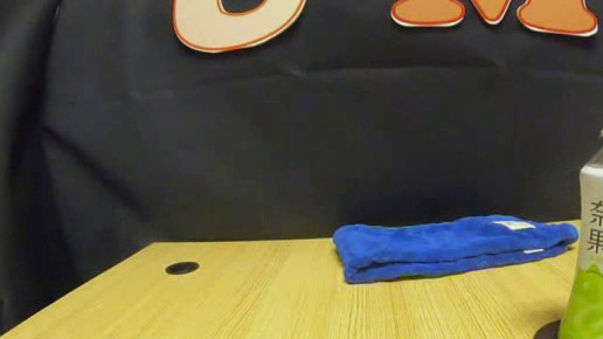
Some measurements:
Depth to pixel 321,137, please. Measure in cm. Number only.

70.6

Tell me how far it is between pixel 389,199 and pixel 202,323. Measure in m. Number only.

0.431

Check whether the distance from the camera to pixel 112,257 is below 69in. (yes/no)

Yes

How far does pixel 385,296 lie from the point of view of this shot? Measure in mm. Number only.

472

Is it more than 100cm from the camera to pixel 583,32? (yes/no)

No

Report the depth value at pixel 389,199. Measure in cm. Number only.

70.2

